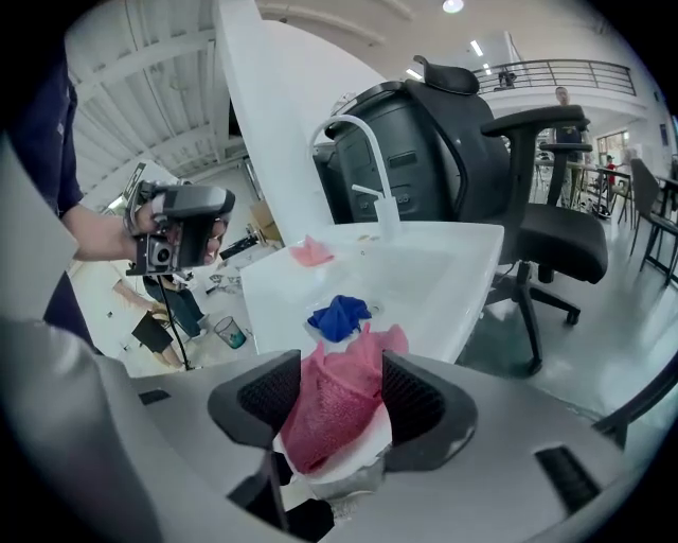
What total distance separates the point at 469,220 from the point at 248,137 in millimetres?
984

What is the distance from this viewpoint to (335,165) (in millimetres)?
1015

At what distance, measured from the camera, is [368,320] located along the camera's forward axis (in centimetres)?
40.3

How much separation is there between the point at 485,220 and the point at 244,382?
78.2cm

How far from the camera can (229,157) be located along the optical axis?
8.118 feet

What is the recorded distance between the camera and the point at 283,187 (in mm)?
628

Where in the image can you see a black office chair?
(550,239)

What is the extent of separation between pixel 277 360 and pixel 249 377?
25 mm

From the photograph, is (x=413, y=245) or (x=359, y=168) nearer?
(x=413, y=245)

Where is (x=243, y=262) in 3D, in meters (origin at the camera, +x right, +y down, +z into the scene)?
(-0.540, -0.064, 0.807)

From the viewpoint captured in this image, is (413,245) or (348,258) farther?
(348,258)

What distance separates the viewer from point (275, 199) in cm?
63.5

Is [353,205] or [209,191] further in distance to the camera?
[353,205]

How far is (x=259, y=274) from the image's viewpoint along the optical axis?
1.814 ft

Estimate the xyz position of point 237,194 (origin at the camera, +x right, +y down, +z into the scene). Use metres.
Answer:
(-2.254, -1.745, 2.954)

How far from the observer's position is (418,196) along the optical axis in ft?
1.88

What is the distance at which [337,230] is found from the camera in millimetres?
673

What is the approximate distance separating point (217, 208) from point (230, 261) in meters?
1.19
